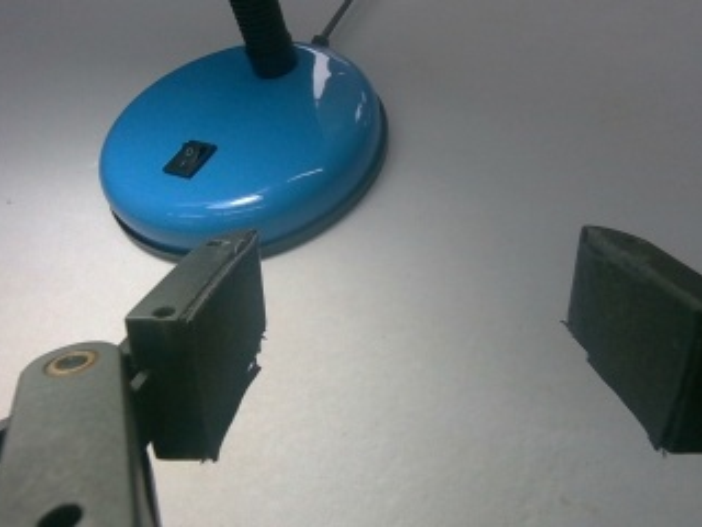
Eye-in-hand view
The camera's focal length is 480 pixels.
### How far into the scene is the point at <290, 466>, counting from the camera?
15.4 centimetres

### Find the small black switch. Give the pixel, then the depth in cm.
<189, 157>, 21.6 centimetres

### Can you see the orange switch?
no

